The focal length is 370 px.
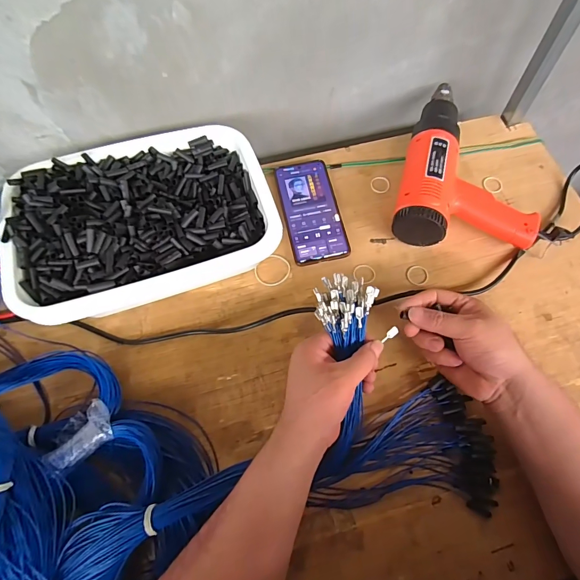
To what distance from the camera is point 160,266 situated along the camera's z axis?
43.4 cm

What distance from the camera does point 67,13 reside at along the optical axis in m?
0.430

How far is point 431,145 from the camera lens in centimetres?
48.5

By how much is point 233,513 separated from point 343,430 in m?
0.126

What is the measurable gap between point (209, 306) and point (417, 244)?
0.946 feet

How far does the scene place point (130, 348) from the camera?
0.477 meters

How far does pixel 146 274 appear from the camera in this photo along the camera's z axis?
42.5 cm

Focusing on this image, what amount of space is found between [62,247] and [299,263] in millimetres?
268

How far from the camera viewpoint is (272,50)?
1.650ft

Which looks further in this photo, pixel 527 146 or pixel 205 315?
pixel 527 146

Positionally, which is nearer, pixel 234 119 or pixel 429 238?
pixel 429 238

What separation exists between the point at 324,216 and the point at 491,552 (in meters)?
0.439

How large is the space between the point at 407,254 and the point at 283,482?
0.326 meters

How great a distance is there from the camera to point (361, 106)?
24.01 inches

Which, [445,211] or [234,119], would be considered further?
[234,119]

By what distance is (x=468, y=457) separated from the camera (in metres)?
0.380

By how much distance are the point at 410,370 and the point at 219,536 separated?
26.1cm

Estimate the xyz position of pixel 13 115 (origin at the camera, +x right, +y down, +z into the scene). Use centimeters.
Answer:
(-33.9, -21.6, 51.5)

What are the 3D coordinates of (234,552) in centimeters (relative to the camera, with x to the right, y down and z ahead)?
(-4.4, 21.8, 31.0)

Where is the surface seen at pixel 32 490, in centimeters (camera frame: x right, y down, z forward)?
(-23.5, 18.7, 37.1)

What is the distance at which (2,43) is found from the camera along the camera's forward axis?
0.443 m
